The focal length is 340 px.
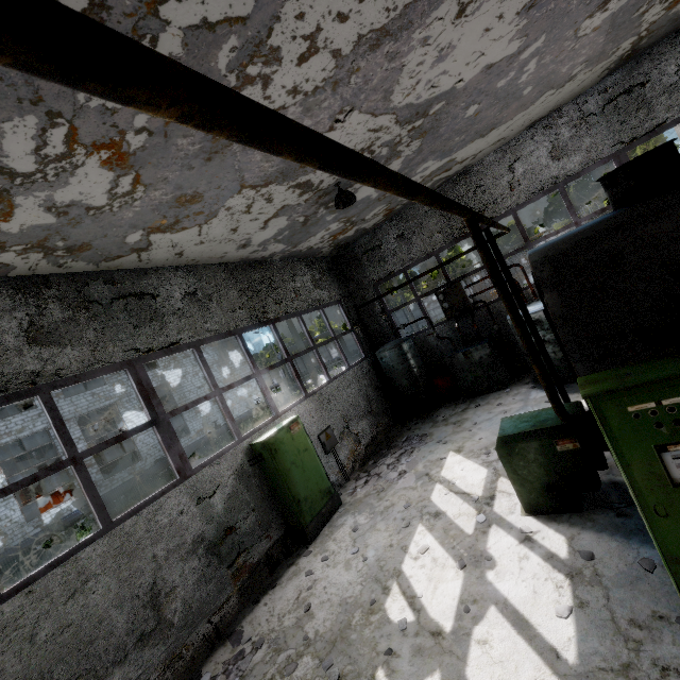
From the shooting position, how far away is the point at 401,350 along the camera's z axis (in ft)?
39.5

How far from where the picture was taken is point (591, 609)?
3643mm

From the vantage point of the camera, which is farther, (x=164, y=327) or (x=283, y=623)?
(x=164, y=327)

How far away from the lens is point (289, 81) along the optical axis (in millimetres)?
4199

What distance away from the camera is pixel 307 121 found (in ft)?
16.7

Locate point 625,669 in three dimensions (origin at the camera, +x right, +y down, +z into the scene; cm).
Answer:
(255, 295, 304)

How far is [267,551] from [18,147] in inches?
295

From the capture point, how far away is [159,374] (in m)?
30.7

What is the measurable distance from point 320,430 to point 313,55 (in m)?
8.13

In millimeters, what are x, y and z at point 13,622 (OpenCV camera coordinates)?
(-4013, 3465, 4176)

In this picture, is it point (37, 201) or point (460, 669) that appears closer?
point (460, 669)

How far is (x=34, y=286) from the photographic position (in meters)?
5.60

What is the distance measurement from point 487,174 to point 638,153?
3691cm

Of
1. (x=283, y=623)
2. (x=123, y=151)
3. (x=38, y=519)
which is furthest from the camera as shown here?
(x=38, y=519)

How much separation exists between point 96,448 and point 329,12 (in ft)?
22.1

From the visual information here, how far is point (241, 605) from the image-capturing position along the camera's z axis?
20.6 ft

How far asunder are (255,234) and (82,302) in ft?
12.6

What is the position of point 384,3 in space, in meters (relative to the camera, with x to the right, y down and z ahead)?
(0.49, -3.72, 3.76)

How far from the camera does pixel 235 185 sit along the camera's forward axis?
5.83 metres

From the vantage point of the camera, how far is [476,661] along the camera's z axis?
366 centimetres

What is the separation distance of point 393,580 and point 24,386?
20.7ft

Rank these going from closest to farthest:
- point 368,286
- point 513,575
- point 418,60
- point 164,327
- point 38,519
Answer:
point 513,575 < point 418,60 < point 164,327 < point 368,286 < point 38,519

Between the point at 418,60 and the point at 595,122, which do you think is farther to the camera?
the point at 595,122
